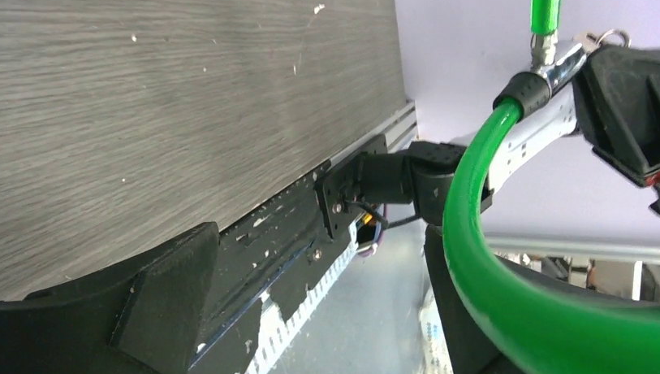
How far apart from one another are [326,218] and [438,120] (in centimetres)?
40.0

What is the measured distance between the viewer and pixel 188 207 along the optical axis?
22.1cm

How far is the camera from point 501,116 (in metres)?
0.16

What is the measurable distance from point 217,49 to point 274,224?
0.14 m

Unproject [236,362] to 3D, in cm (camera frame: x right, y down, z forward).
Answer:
(-6.8, 12.8, 25.3)

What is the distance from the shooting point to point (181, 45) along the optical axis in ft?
0.71

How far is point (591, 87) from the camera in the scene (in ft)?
0.65

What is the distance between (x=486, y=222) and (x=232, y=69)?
2.009ft

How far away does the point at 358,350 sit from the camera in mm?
448

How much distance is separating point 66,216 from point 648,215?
78.1 centimetres

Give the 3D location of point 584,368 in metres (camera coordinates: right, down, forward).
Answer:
(0.044, 0.031, 0.060)

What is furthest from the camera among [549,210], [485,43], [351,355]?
[549,210]

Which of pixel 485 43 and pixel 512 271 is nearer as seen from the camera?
pixel 512 271

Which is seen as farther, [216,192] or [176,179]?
[216,192]

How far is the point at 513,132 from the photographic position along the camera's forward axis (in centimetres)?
39.9

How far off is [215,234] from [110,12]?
0.13 metres

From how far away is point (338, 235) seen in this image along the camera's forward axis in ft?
1.28

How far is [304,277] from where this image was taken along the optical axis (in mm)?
333

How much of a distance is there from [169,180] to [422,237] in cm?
61.3

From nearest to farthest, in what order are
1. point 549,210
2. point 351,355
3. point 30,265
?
point 30,265 < point 351,355 < point 549,210

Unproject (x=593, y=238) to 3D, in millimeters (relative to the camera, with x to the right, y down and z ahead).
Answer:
(480, 94, 636)

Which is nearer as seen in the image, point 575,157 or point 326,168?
point 326,168

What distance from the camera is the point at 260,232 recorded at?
0.28 m
